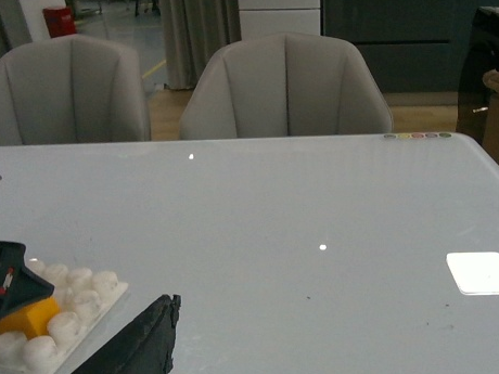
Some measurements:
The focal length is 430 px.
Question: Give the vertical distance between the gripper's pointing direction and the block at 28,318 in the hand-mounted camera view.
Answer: 0.217 m down

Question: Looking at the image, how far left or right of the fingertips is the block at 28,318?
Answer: 0.256 m left

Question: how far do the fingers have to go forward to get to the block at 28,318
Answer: 0.207 m

